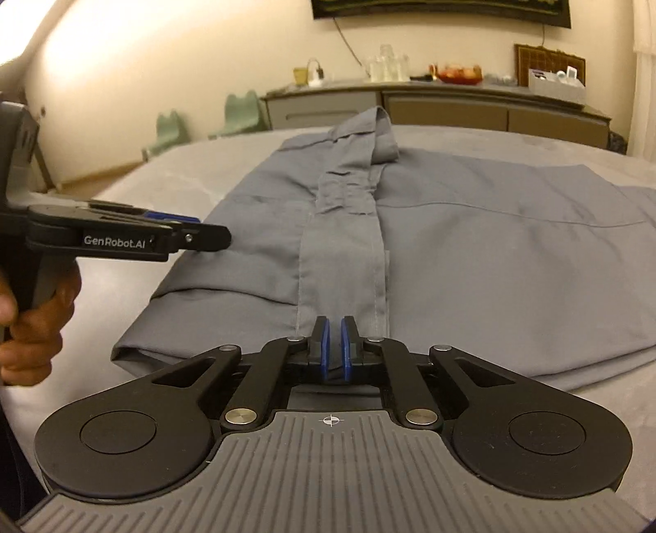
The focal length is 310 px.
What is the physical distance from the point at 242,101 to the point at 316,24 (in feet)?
2.161

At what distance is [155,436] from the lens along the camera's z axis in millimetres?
46

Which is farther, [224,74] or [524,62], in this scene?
[224,74]

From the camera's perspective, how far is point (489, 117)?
1.080m

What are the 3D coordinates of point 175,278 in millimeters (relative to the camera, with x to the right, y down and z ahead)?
(-93, 8, 163)

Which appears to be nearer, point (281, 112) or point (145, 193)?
point (145, 193)

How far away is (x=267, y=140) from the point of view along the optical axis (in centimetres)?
54.1

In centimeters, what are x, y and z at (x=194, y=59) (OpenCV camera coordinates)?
(-95.4, -139.9, 157.3)

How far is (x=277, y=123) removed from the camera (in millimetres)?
1451

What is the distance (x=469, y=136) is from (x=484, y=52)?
1.310 meters

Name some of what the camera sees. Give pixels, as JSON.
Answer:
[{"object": "shirt", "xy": [471, 254]}]

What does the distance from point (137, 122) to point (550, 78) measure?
2.870 metres

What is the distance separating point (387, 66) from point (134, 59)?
1.993m

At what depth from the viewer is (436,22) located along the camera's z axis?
1140mm

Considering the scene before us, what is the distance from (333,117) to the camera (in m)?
1.352

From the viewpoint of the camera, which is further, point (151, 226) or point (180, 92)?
point (180, 92)

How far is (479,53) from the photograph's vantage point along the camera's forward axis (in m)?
1.182

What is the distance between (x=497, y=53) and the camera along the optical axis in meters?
1.144
